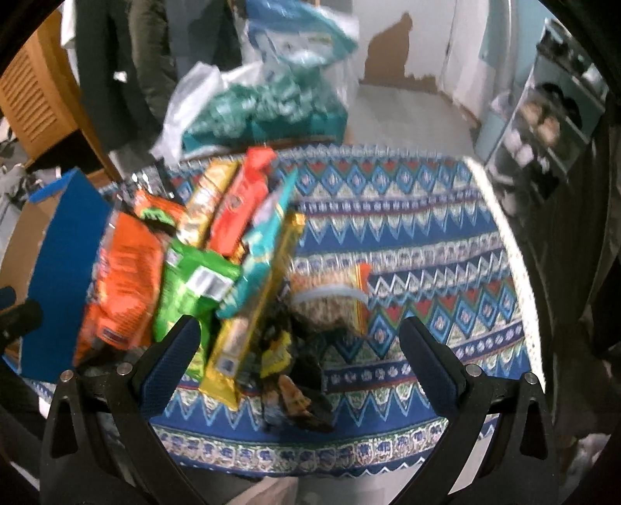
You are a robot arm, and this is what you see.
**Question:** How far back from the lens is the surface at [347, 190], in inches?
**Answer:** 12.4

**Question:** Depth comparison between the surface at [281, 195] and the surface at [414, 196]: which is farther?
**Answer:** surface at [414, 196]

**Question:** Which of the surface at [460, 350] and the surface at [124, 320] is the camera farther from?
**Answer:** surface at [460, 350]

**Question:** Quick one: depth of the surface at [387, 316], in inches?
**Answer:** 9.5

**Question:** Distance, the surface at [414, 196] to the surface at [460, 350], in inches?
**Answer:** 8.4

